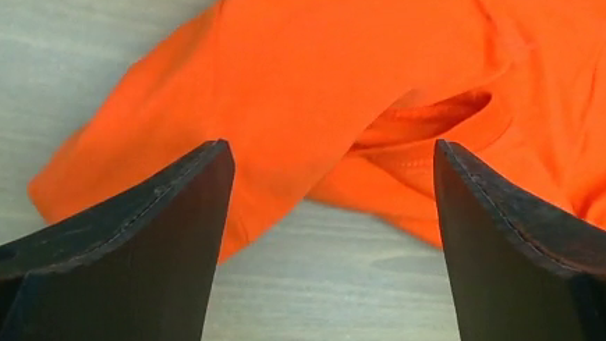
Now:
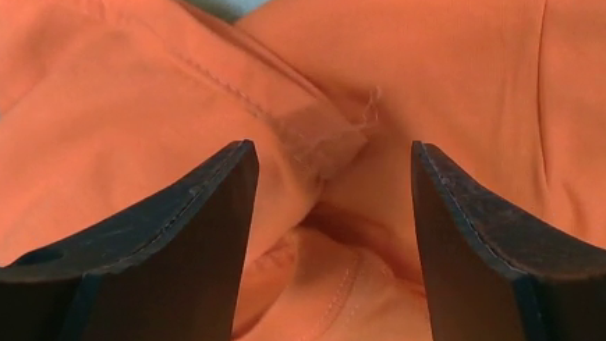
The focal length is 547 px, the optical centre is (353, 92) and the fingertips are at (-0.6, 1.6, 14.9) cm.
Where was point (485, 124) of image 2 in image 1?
[569, 79]
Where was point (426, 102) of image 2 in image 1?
[550, 56]
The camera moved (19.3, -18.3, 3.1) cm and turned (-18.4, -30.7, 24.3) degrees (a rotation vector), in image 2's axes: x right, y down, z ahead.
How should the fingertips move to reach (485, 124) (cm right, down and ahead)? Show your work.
Match in image 1: (569, 79)
Lens distortion: small
Without the rotation = (569, 79) rotated by (18.4, 30.7, -24.3) degrees = (1016, -407)
Disparity in x = 1016 − 485 = 531 px
Pixels from centre = 1016 − 353 = 663 px
Depth = (focal length × move right − pixels from centre × move ahead) / disparity = (547 × 19.3 − 663 × 3.1) / 531 = (10557.1 − 2055.3) / 531 = 8501.8 / 531 = 16.0 cm
Right of the camera = (x − centre x) × depth / focal length = (485 − 353) × 16.0 / 547 = 3.9 cm
Down from the camera = (y − centre y) × depth / focal length = (124 − 92) × 16.0 / 547 = 0.9 cm
Offset = (right, down, depth) − fingertips = (3.9, 0.9, 16.0) − (-0.6, 1.6, 14.9) = (4.5, -0.7, 1.1) cm
Between the fingers? maybe
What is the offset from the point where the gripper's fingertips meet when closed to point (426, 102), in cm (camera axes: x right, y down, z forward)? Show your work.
Match in image 1: (550, 56)
Lens distortion: small
Without the rotation = (550, 56) rotated by (18.4, 30.7, -24.3) degrees = (961, -421)
Disparity in x = 961 − 426 = 535 px
Pixels from centre = 961 − 353 = 608 px
Depth = (focal length × move right − pixels from centre × move ahead) / disparity = (547 × 19.3 − 608 × 3.1) / 535 = (10557.1 − 1884.8) / 535 = 8672.3 / 535 = 16.2 cm
Right of the camera = (x − centre x) × depth / focal length = (426 − 353) × 16.2 / 547 = 2.2 cm
Down from the camera = (y − centre y) × depth / focal length = (102 − 92) × 16.2 / 547 = 0.3 cm
Offset = (right, down, depth) − fingertips = (2.2, 0.3, 16.2) − (-0.6, 1.6, 14.9) = (2.8, -1.3, 1.3) cm
Between the fingers? no
